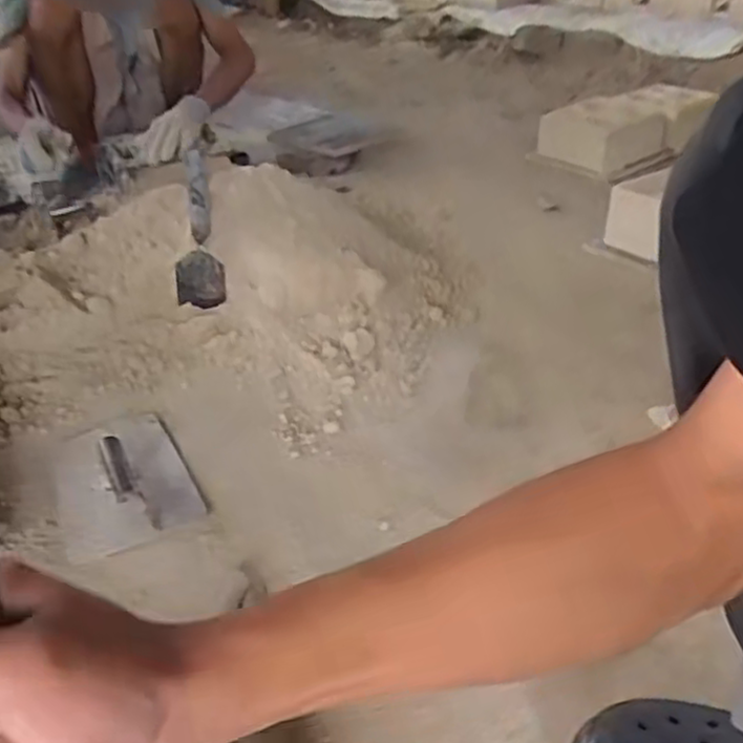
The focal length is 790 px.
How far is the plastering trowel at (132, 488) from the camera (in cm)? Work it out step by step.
Edge pixels: (58, 523), (189, 468)
Real size ≈ 15.7 cm
Size in the image = √((189 - 58)² + (523 - 468)²) = 142 px
Distance from the camera = focal length · real size / size in the image = 790 · 15.7 / 142 = 87.3 cm
